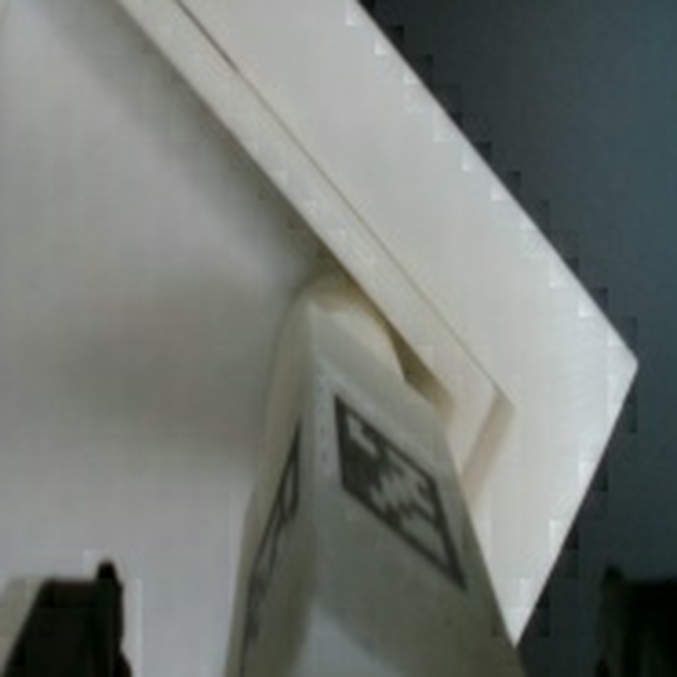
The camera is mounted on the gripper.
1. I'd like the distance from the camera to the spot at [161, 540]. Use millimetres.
156
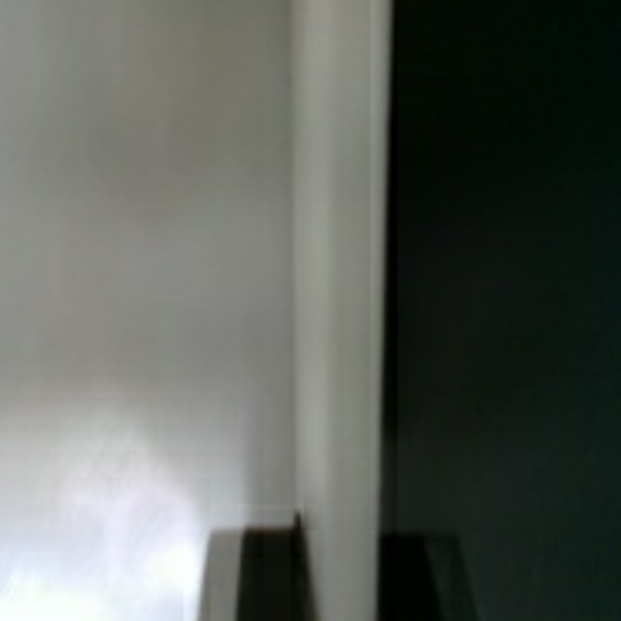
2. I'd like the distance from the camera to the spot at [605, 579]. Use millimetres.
119
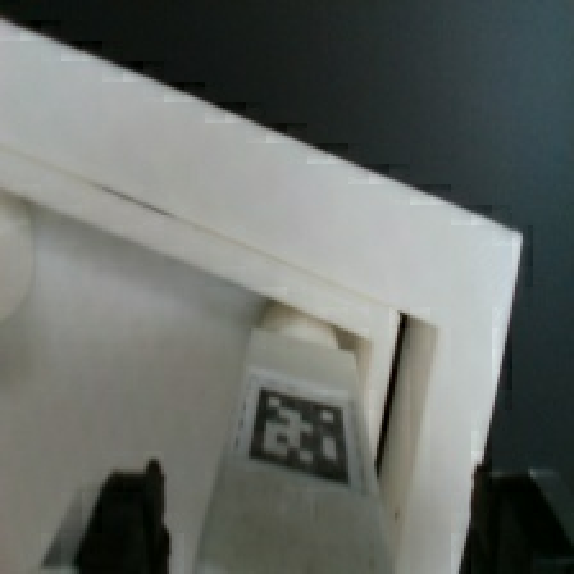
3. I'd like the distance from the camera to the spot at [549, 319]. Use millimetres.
149
